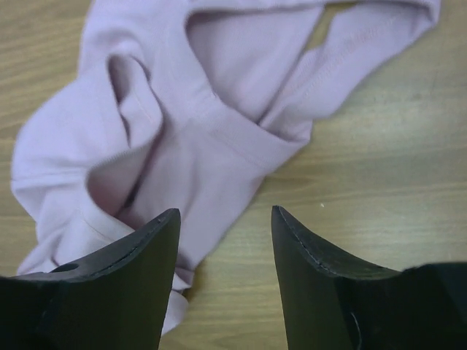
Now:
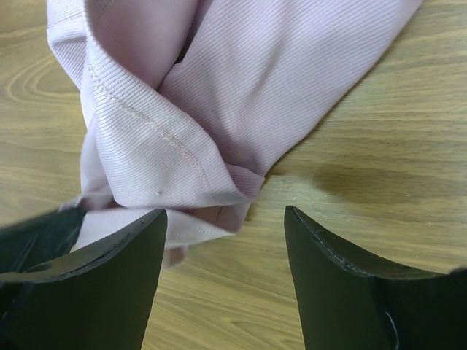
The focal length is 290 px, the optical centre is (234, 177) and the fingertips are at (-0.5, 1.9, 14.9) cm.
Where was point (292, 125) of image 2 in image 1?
[206, 239]
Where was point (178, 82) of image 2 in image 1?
[130, 215]
